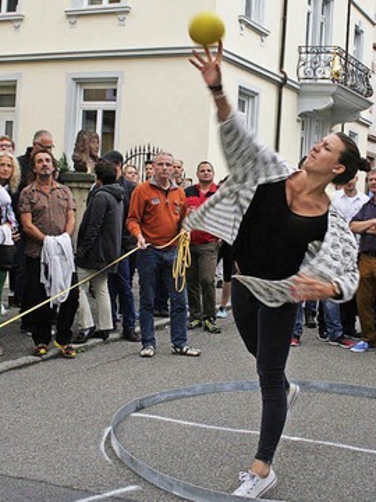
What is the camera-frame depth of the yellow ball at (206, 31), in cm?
383.0
